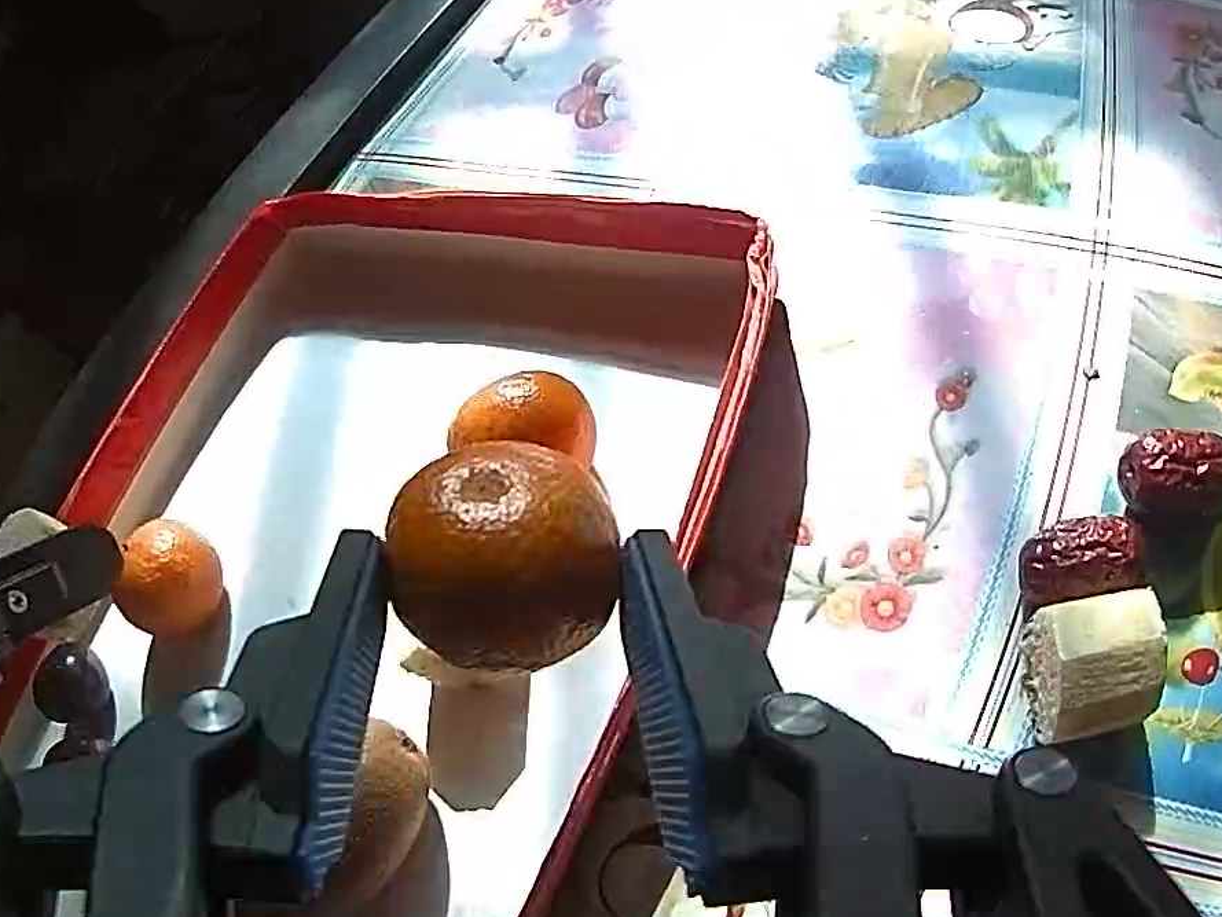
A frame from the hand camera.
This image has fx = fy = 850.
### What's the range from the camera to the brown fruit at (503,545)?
109 mm.

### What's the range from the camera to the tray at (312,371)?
290 mm.

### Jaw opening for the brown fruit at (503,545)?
32 mm.

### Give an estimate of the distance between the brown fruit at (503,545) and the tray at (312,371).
194 mm.

